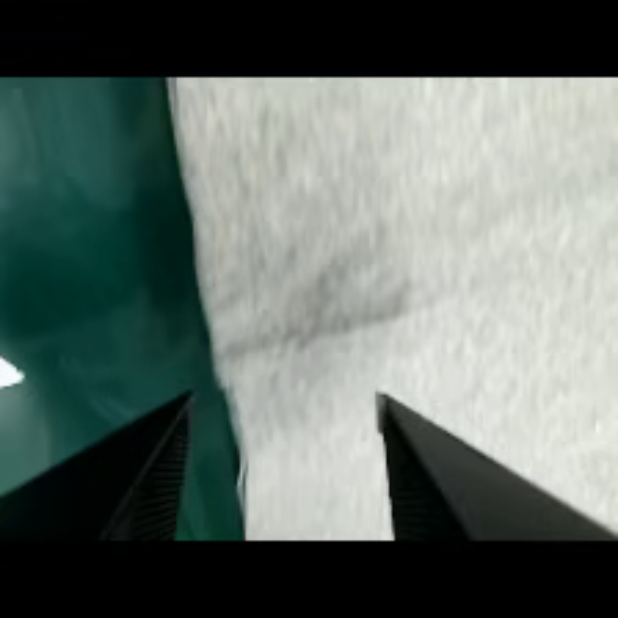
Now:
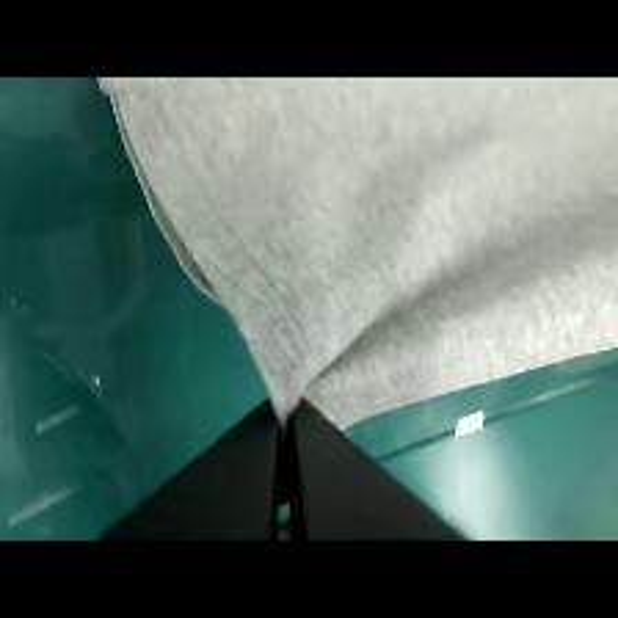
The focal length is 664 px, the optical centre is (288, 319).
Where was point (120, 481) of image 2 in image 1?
out of view
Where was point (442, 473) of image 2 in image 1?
out of view
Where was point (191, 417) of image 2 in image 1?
out of view
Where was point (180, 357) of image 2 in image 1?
out of view
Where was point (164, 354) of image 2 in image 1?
out of view
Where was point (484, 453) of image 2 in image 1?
out of view
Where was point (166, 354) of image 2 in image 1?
out of view
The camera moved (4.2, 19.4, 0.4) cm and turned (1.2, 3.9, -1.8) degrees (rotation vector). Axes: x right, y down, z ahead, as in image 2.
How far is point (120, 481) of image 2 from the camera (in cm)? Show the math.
In image 1: out of view, so can't triangulate
Estimated depth ≈ 31.8 cm
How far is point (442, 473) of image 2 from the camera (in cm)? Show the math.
In image 1: out of view, so can't triangulate
Estimated depth ≈ 40.5 cm
